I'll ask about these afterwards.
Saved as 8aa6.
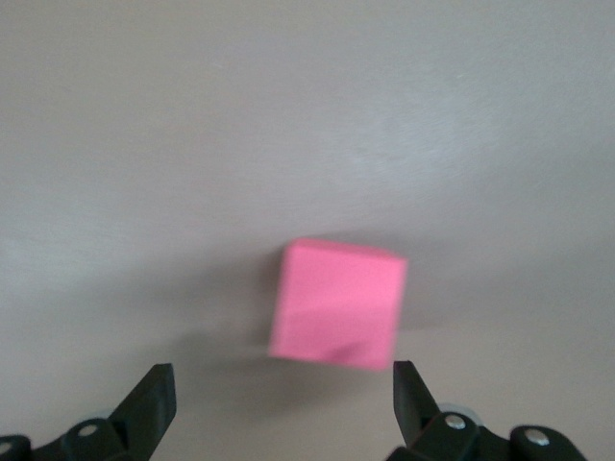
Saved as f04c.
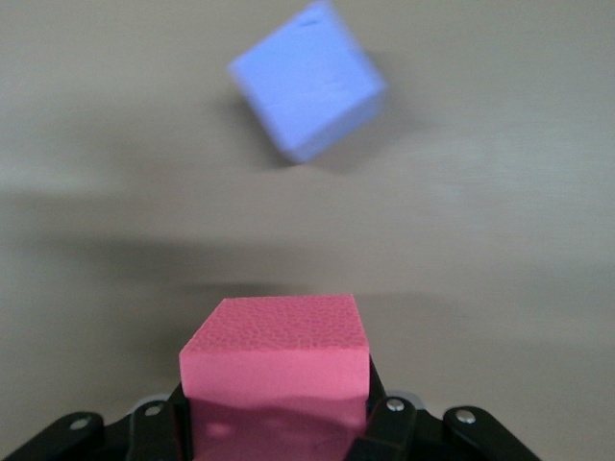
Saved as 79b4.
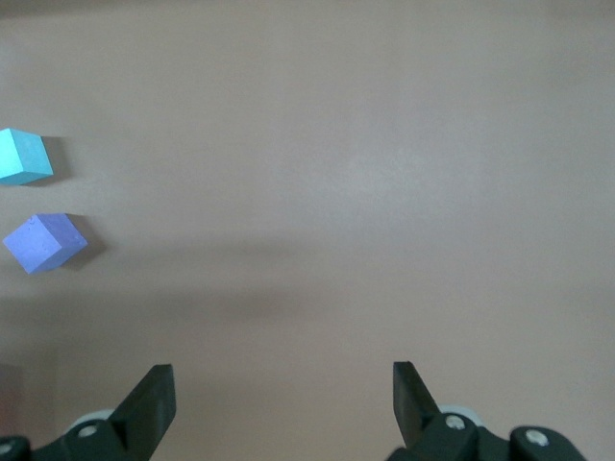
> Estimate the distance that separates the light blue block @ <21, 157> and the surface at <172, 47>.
~26.0 centimetres
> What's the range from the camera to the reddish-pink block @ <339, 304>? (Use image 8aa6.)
~18.9 centimetres
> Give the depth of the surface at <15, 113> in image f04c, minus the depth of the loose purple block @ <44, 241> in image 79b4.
-22.8 centimetres
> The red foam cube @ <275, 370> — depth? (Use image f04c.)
~11.4 centimetres
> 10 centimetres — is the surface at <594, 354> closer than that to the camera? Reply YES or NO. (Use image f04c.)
NO
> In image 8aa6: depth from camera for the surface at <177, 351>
~25.2 centimetres
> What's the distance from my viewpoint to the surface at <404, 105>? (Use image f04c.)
~25.3 centimetres
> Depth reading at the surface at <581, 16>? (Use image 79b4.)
~53.1 centimetres
